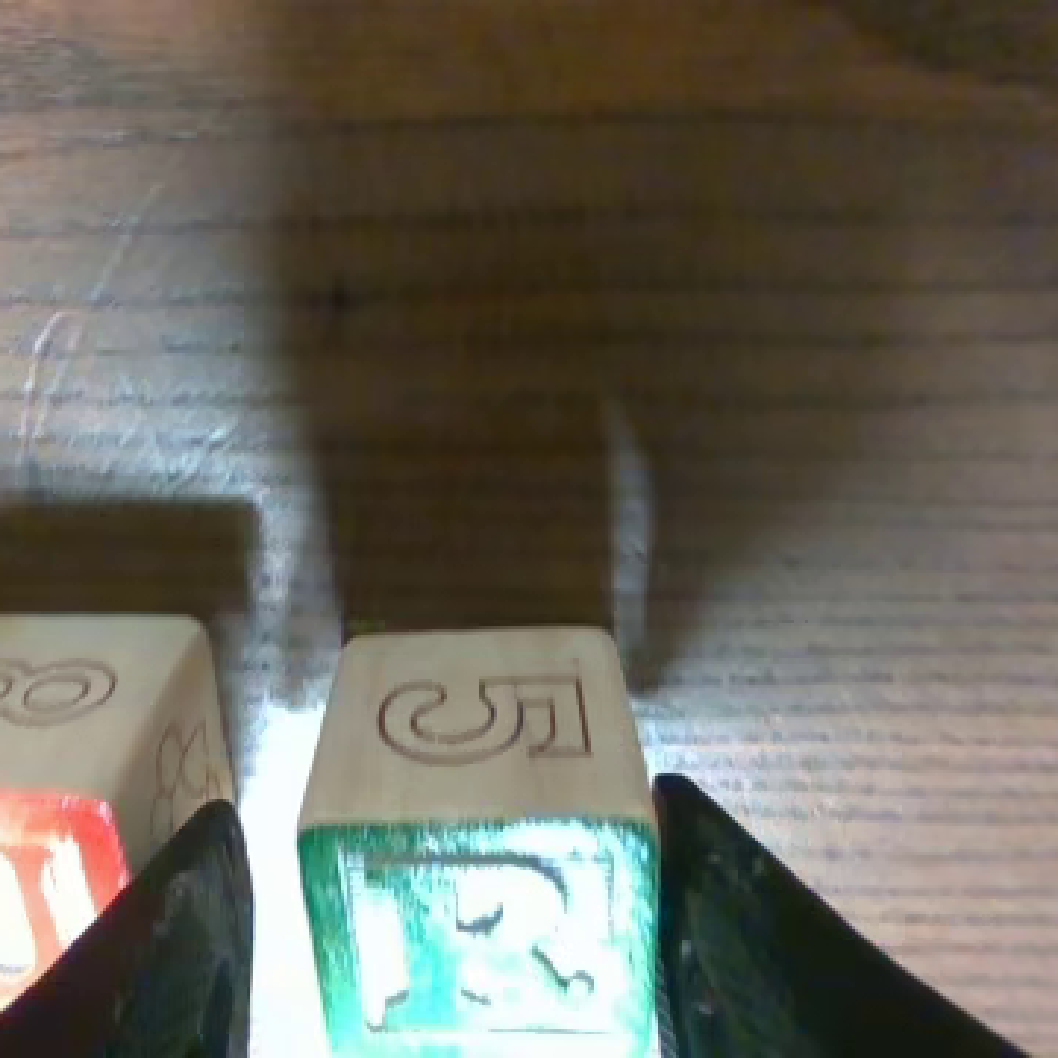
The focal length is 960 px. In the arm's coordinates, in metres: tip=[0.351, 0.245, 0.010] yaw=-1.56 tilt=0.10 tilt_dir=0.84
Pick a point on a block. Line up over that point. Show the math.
Block: pixel (480, 847)
Going straight down, the gripper lands at: (421, 874)
Gap right in the image ~ 0.006 m
Gap up in the image ~ 0.013 m
Image right, in the arm's axes = (cos(yaw), sin(yaw)) = (cos(-1.56), sin(-1.56)) = (0.011, -1.000)
Image up, in the arm's axes = (-sin(yaw), cos(yaw)) = (1.000, 0.011)
Move = gap right * image right + gap up * image up = 0.006 * (0.011, -1.000) + 0.013 * (1.000, 0.011) = (0.013, -0.006) m
New position = tip + move = (0.351, 0.245) + (0.013, -0.006) = (0.364, 0.239) m
Length of the move = sqrt(0.013**2 + (-0.006)**2) = 0.014 m
Already lined up (within 0.02 m)? 0.014 < 0.02, so yes
